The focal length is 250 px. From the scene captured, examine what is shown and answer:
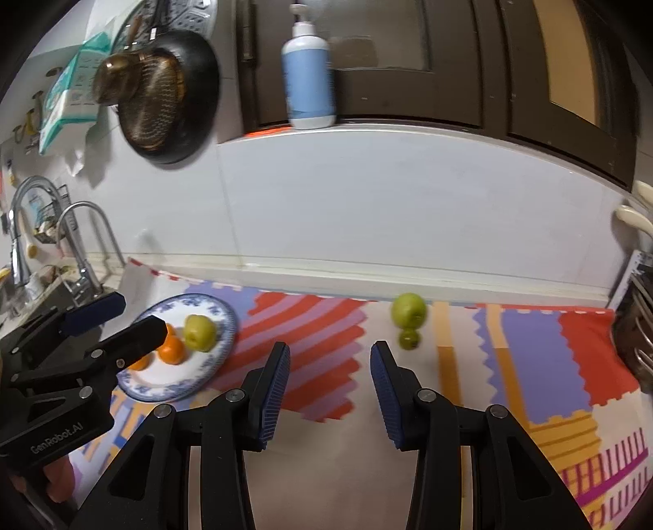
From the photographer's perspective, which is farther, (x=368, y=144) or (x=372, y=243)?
(x=372, y=243)

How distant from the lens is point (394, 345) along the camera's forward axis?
30.8cm

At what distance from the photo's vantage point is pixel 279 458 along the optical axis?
0.197m

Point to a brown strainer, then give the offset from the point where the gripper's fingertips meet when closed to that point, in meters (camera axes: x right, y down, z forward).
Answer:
[150, 106], offset (-0.252, -0.280, 0.090)

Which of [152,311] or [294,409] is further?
[152,311]

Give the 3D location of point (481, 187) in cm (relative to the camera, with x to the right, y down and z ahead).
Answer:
(18.7, -11.5, 25.5)

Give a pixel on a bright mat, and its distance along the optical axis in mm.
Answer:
[318, 367], 290 mm

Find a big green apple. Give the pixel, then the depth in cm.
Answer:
(408, 309), 30.7 cm

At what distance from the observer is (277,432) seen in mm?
221

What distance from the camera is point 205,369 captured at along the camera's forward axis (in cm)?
27.3

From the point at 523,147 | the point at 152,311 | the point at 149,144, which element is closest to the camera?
the point at 523,147

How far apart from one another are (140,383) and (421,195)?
0.446 metres

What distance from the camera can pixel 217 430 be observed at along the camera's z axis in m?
0.058

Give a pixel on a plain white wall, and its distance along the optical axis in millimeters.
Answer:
(367, 203), 306 millimeters

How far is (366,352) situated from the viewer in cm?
30.4

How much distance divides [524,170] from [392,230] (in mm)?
202

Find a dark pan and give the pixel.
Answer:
(183,102)

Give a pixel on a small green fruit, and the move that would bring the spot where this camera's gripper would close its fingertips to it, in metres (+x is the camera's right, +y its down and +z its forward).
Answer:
(409, 339), offset (0.095, 0.034, 0.159)

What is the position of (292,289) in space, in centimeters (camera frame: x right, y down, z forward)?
(-6.0, 1.3, 39.3)

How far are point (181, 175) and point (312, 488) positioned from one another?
451 millimetres

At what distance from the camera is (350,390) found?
261mm

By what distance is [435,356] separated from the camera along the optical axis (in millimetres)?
286

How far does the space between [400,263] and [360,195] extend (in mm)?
113
